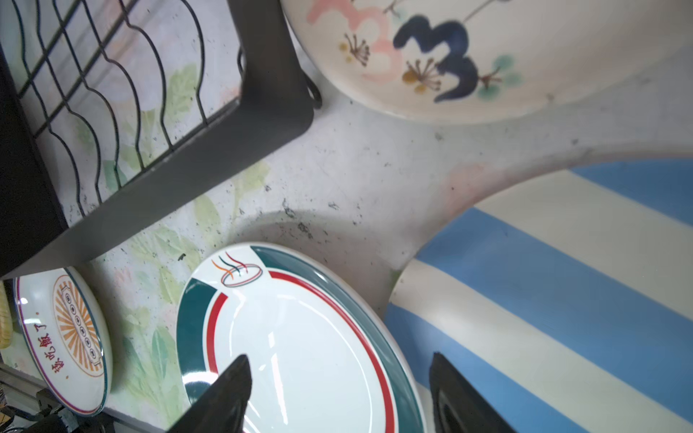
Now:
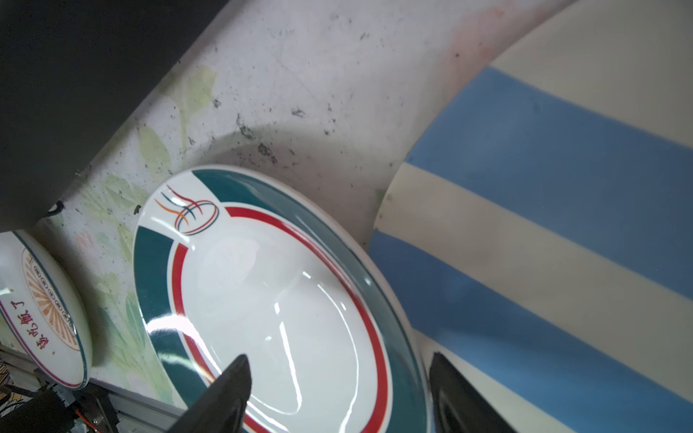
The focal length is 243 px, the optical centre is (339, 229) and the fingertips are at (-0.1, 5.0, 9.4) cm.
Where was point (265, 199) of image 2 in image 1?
[302, 270]
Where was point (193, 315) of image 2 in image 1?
[222, 353]
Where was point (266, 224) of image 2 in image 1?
[299, 286]
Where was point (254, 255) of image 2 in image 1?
[284, 307]
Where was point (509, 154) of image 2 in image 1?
[491, 262]
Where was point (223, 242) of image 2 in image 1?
[260, 295]
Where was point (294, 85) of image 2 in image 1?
[332, 186]
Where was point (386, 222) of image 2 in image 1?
[399, 298]
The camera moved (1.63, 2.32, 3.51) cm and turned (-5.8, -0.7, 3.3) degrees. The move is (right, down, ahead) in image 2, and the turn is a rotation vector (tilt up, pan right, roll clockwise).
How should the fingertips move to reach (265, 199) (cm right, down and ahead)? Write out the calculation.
Match in image 1: (302, 270)
Lens distortion: small, but non-square pixels can throw off triangulation
Depth by eye ≈ 11.0 cm
Right of the camera = (x - centre x) * depth / focal length = (265 - 339) * 11.0 / 243 = -3.3 cm
Down from the camera = (y - centre y) * depth / focal length = (199 - 229) * 11.0 / 243 = -1.4 cm
Offset = (right, down, depth) - fingertips = (-3.3, -1.4, 11.0) - (-0.1, 5.0, 9.4) = (-3.2, -6.4, 1.6) cm
Between the fingers? no
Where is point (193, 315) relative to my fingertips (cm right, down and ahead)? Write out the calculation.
Match in image 1: (222, 353)
Lens distortion: small
Without the rotation = (222, 353) rotated by (5.8, 0.7, -3.3) degrees = (237, 329)
Parallax in x = 237 - 193 = 44 px
Pixels from centre = 237 - 339 = -102 px
Depth = (focal length * move right - pixels from centre * move ahead) / parallax = (243 * 1.63 - (-102) * 3.51) / 44 = (396.09 - (-358.02)) / 44 = 754.11 / 44 = 17.1 cm
Right of the camera ≈ -10.3 cm
Down from the camera ≈ 5.6 cm
Offset = (right, down, depth) - fingertips = (-10.3, 5.6, 17.1) - (-0.1, 5.0, 9.4) = (-10.2, 0.6, 7.7) cm
Between the fingers? no
